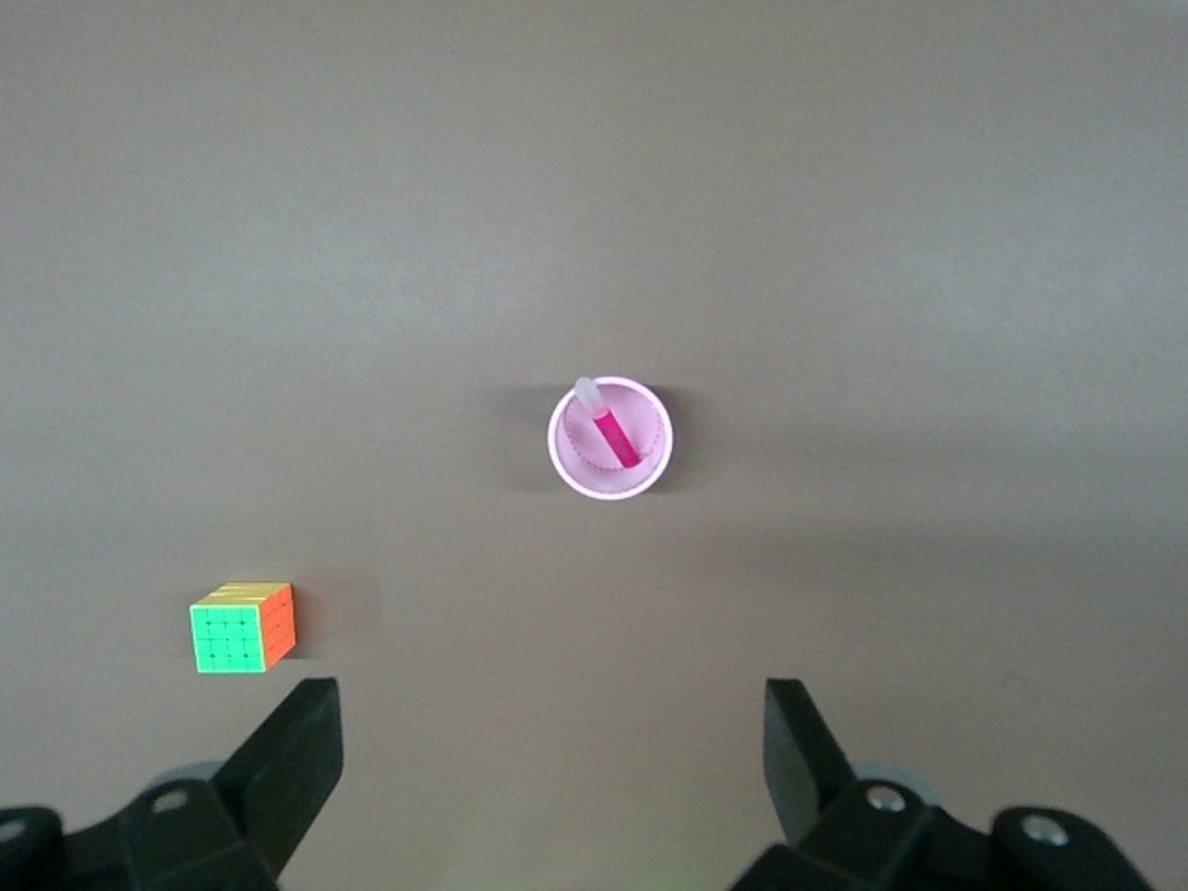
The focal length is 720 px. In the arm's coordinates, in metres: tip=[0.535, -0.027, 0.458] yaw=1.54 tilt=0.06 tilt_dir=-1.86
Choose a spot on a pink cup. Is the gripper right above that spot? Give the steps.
Pink cup: at (604, 472)
Spot straight below the gripper: (616, 502)
Error right in the image ≈ -0.013 m
Error up in the image ≈ 0.015 m
Image right, in the arm's axes = (cos(yaw), sin(yaw)) = (cos(1.54), sin(1.54)) = (0.031, 1.000)
Image up, in the arm's axes = (-sin(yaw), cos(yaw)) = (-1.000, 0.031)
Move = error right * image right + error up * image up = -0.013 * (0.031, 1.000) + 0.015 * (-1.000, 0.031) = (-0.015, -0.013) m
Goal = tip + move = (0.535, -0.027) + (-0.015, -0.013) = (0.520, -0.040) m
Length of the move = sqrt((-0.015)^2 + (-0.013)^2) = 0.01985 m
Lined up (within 0.02 m)? 0.01985 < 0.02, so yes
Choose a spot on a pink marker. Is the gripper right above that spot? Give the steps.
Pink marker: at (587, 394)
Spot straight below the gripper: (616, 502)
Error right in the image ≈ -0.018 m
Error up in the image ≈ 0.079 m
Image right, in the arm's axes = (cos(yaw), sin(yaw)) = (cos(1.54), sin(1.54)) = (0.031, 1.000)
Image up, in the arm's axes = (-sin(yaw), cos(yaw)) = (-1.000, 0.031)
Move = error right * image right + error up * image up = -0.018 * (0.031, 1.000) + 0.079 * (-1.000, 0.031) = (-0.080, -0.016) m
Goal = tip + move = (0.535, -0.027) + (-0.080, -0.016) = (0.455, -0.043) m
Length of the move = sqrt((-0.080)^2 + (-0.016)^2) = 0.082 m
Lined up (within 0.02 m)? 0.082 >= 0.02, so no
